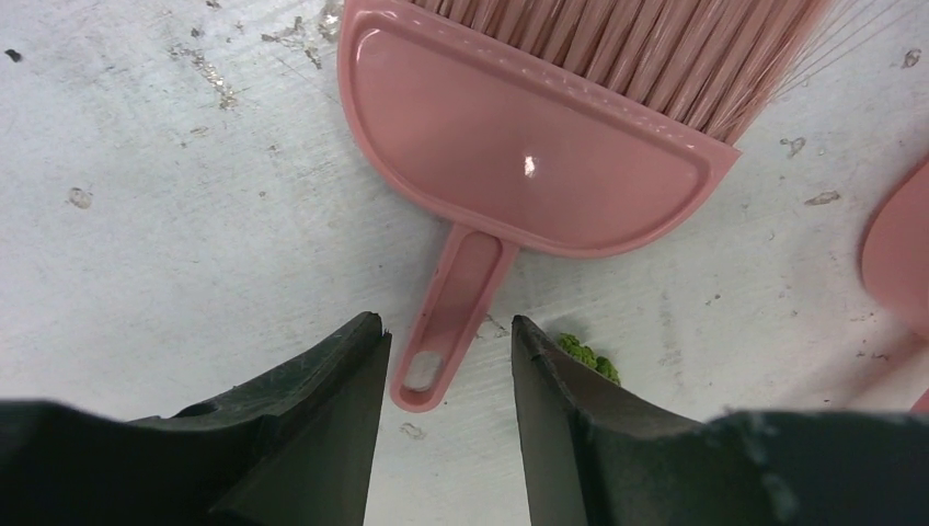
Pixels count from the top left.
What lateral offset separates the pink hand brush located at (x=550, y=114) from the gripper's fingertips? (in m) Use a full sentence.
To be in line with the pink hand brush located at (x=550, y=114), the fingertips should slide 0.031 m right.
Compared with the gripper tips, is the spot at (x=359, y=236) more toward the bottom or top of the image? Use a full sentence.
The spot at (x=359, y=236) is nearer the top of the image than the gripper tips.
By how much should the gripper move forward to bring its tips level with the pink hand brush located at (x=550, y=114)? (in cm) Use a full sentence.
Measured along the approach axis, the fingertips are short of the pink hand brush located at (x=550, y=114) by 4.6 cm.
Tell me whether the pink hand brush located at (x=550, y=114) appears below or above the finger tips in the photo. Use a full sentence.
The pink hand brush located at (x=550, y=114) appears above the finger tips in the photo.
